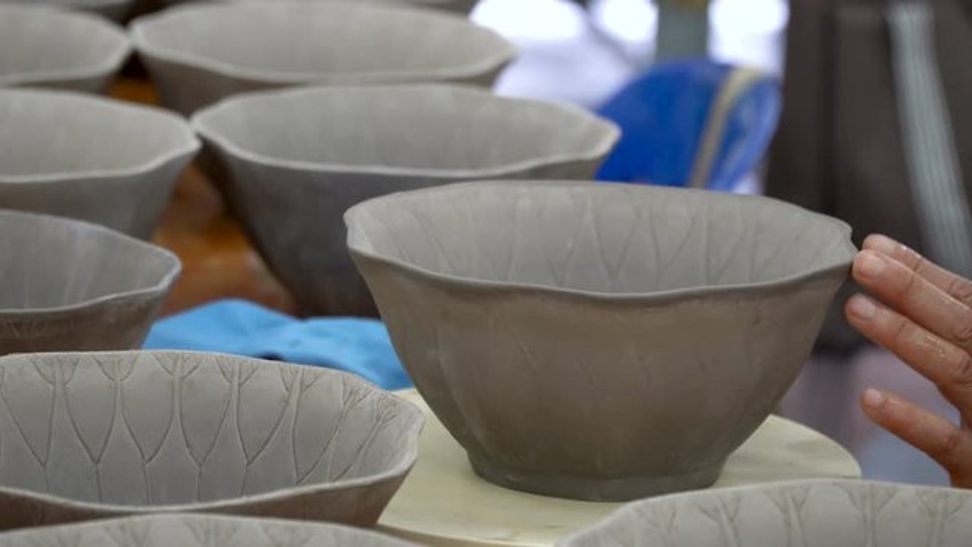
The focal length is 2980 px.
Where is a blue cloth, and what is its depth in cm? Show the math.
Position in the image: (284, 339)
Opposite edges: (157, 324), (397, 357)
Size in the image = √((397 − 157)² + (357 − 324)²) = 242 px
True size ≈ 11.8 cm
Depth = focal length × true size / size in the image = 2980 × 11.8 / 242 = 145.3 cm
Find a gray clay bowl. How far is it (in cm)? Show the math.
Position in the image: (600, 324)
Opposite edges: (381, 310), (814, 333)
Size in the image = √((814 − 381)² + (333 − 310)²) = 434 px
True size ≈ 17.8 cm
Depth = focal length × true size / size in the image = 2980 × 17.8 / 434 = 122.2 cm
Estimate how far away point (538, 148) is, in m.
1.569
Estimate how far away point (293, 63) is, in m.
1.868
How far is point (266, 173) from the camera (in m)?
1.472
